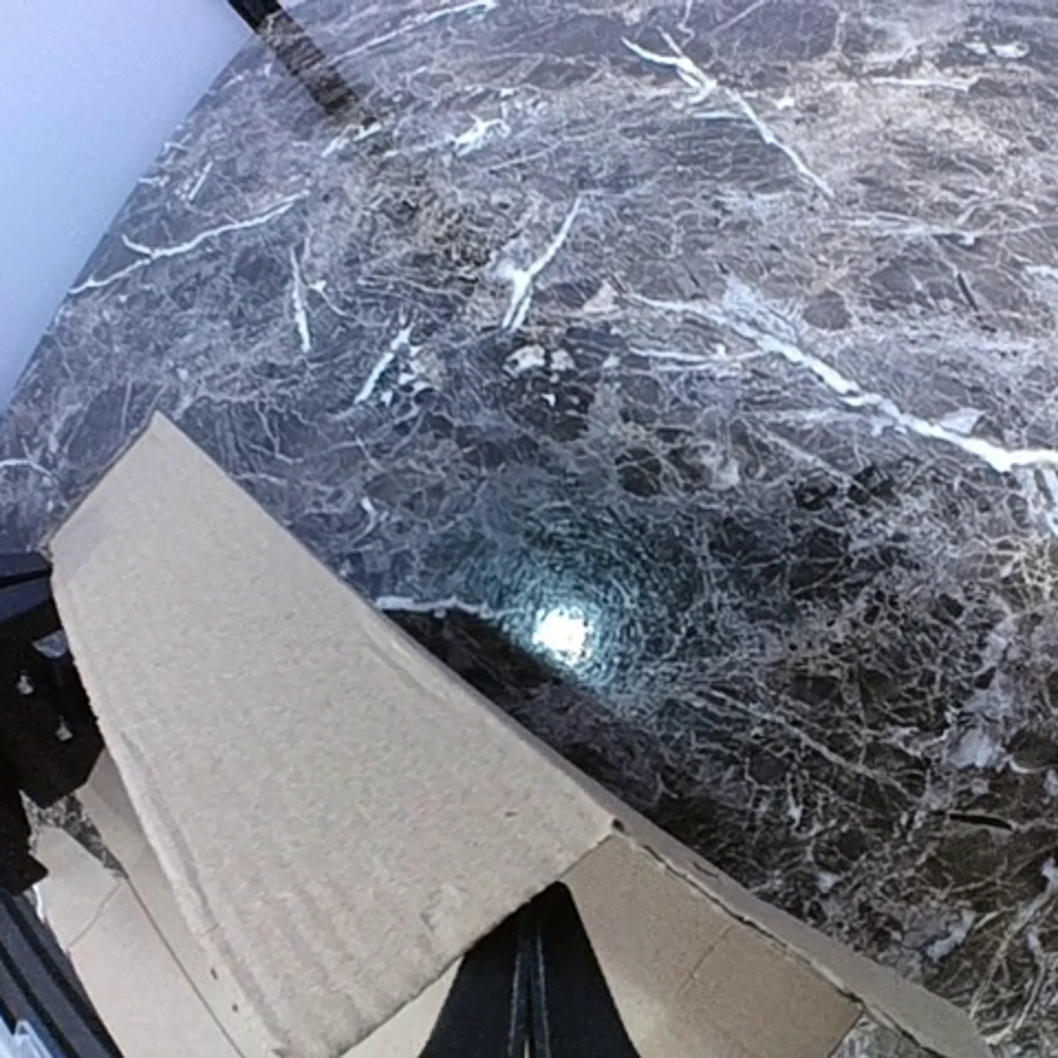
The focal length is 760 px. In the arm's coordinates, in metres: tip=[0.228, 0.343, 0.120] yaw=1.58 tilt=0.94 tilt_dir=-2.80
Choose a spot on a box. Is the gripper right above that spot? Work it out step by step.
Box: at (320, 814)
Where the gripper would land: (530, 914)
Offset right in the image ~ -0.022 m
Offset up in the image ~ 0.013 m
Image right, in the arm's axes = (cos(yaw), sin(yaw)) = (cos(1.58), sin(1.58)) = (-0.009, 1.000)
Image up, in the arm's axes = (-sin(yaw), cos(yaw)) = (-1.000, -0.009)
Move = offset right * image right + offset up * image up = -0.022 * (-0.009, 1.000) + 0.013 * (-1.000, -0.009) = (-0.013, -0.022) m
Goal = tip + move = (0.228, 0.343) + (-0.013, -0.022) = (0.215, 0.321) m
Length of the move = sqrt((-0.013)**2 + (-0.022)**2) = 0.026 m
Lined up (within 0.02 m)? 0.026 >= 0.02, so no
